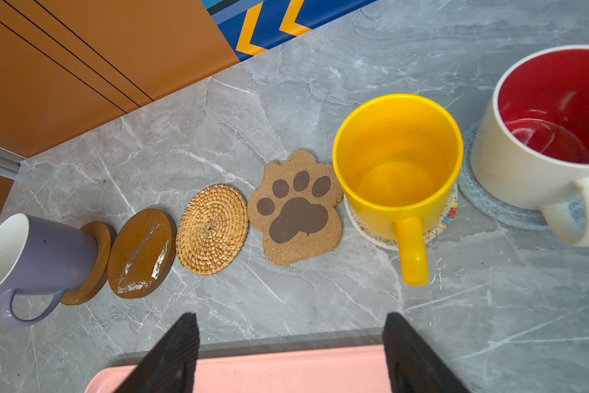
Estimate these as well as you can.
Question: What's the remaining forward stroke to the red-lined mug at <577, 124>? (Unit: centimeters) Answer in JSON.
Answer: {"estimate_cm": 13.5}

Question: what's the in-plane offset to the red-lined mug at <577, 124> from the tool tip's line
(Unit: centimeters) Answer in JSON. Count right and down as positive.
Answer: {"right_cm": 22.2, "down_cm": -3.0}

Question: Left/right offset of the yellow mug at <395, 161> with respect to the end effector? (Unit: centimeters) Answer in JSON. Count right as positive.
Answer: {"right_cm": 10.0}

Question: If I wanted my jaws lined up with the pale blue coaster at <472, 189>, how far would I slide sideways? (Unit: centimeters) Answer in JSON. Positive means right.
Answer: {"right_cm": 16.2}

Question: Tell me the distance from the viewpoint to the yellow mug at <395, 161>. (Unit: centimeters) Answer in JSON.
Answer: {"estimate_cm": 25.2}

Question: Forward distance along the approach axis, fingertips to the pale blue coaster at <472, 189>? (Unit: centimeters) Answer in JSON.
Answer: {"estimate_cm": 14.2}

